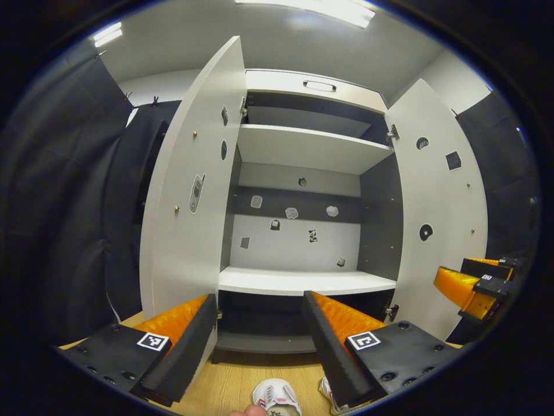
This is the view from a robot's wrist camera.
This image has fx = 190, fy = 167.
Estimate depth: the shoe cabinet @ (306, 283).
About 441 mm.
Work out how far point (195, 247) is from the shoe cabinet @ (306, 283).
About 331 mm.
Given point (195, 247) and point (393, 318), return the one farther from the camera.
Point (393, 318).
How much farther away does point (241, 99) sit than point (337, 325)?
About 326 mm.
Depth reading at point (380, 147)?
About 479 mm.
Give the depth of point (319, 172) relative to the camera.
About 711 mm.
